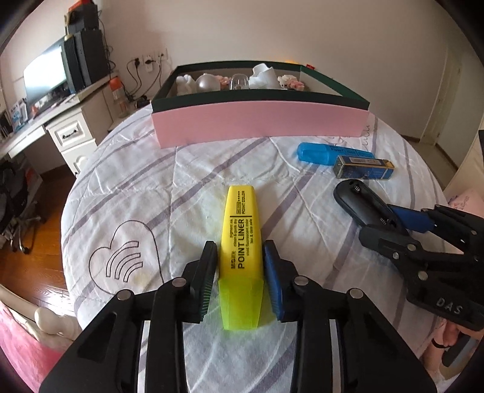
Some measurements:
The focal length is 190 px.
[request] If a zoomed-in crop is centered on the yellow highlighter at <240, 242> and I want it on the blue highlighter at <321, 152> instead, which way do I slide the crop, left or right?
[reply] right
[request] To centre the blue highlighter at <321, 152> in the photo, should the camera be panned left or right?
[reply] right
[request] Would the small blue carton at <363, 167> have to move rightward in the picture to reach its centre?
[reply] no
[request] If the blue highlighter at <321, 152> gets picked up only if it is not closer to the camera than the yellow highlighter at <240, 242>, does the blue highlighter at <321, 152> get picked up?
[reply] yes
